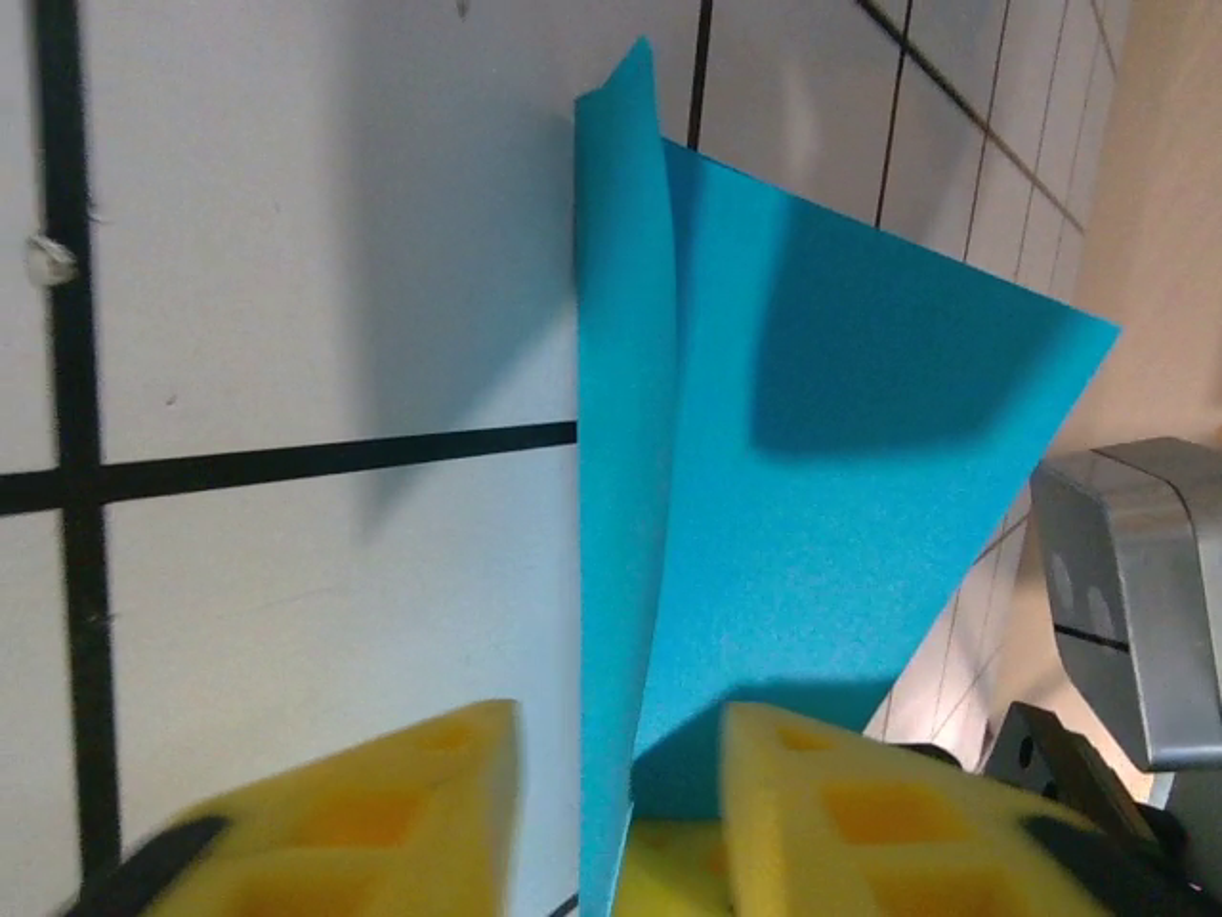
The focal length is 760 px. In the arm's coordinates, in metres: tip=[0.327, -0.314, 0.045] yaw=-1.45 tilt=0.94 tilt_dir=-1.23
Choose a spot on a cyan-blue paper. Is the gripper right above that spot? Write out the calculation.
Cyan-blue paper: at (842, 396)
Going straight down, the gripper lands at: (435, 652)
Offset right in the picture ≈ 0.040 m
Offset up in the picture ≈ 0.038 m
Picture right, in the arm's axes = (cos(yaw), sin(yaw)) = (cos(-1.45), sin(-1.45)) = (0.121, -0.993)
Picture up, in the arm's axes = (-sin(yaw), cos(yaw)) = (0.993, 0.121)
Move = offset right × picture right + offset up × picture up = 0.040 × (0.121, -0.993) + 0.038 × (0.993, 0.121) = (0.043, -0.035) m
New position = tip + move = (0.327, -0.314) + (0.043, -0.035) = (0.370, -0.349) m
Distance to move = √(0.043² + (-0.035)²) = 0.055 m
Lined up (within 0.02 m)? 0.055 ≥ 0.02, so no
